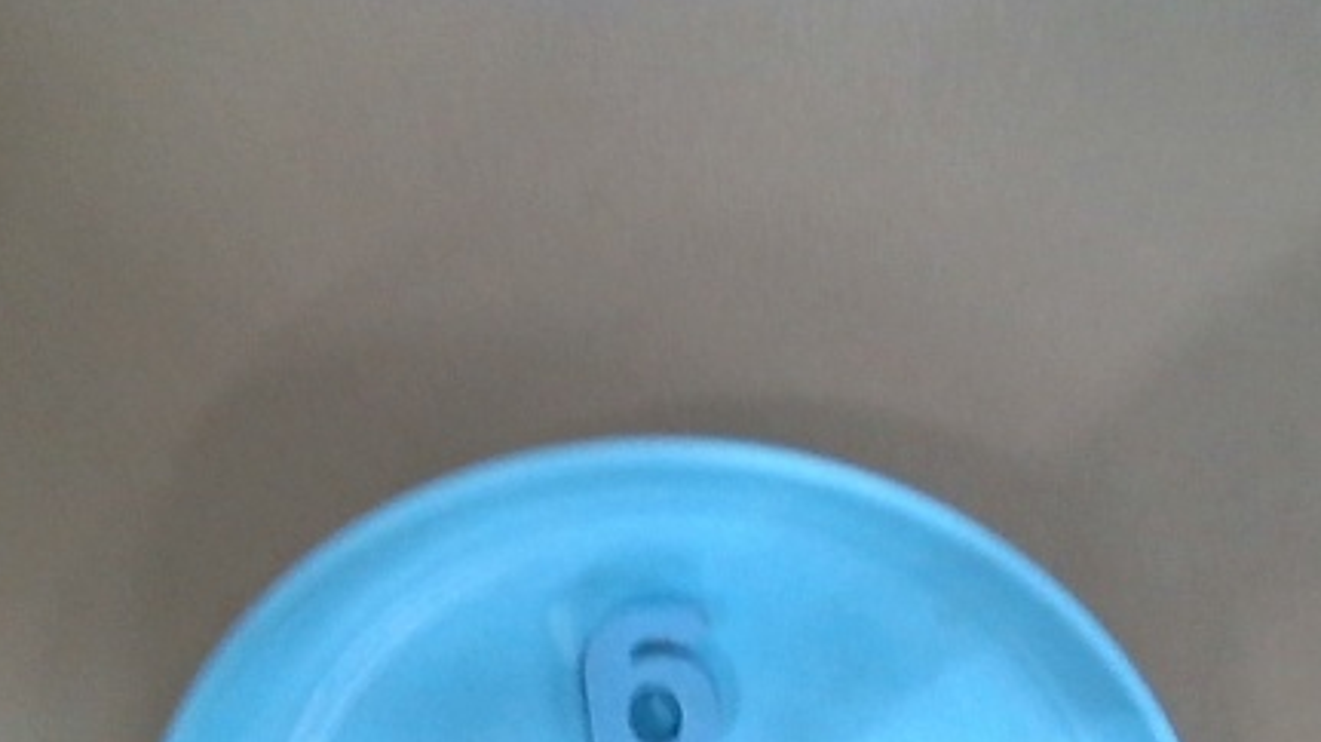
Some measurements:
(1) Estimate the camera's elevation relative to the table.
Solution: 222mm
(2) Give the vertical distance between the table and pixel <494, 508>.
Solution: 15mm
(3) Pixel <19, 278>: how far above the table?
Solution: 0mm
